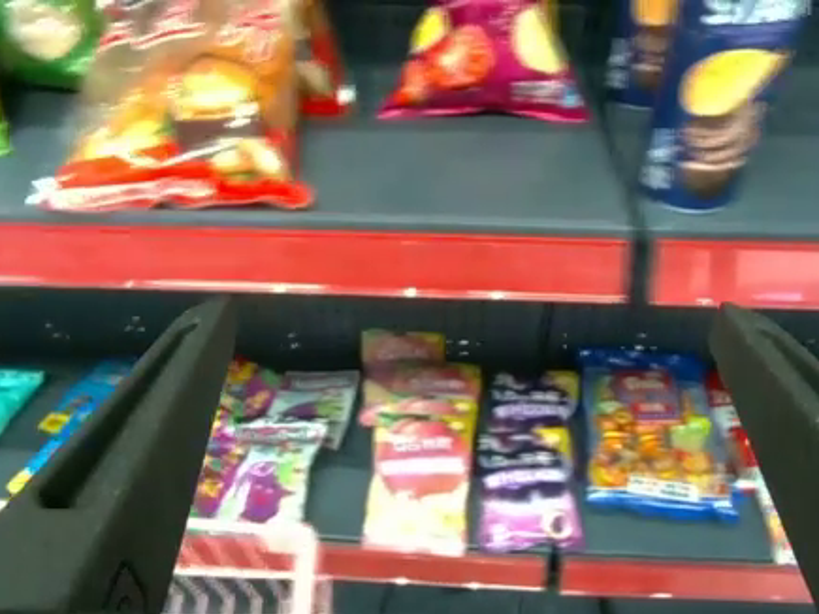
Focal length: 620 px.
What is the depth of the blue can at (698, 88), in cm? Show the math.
Real span: about 6.1 cm
Opposite edges: (663, 75), (763, 113)
Span in pixels = sqrt((763 - 663)^2 + (113 - 75)^2) = 107 px
Distance from the camera = focal length * real span / span in pixels = 620 * 6.1 / 107 = 35.3 cm
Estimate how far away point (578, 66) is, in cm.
54.8
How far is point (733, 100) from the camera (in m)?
0.344
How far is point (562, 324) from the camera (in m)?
0.806
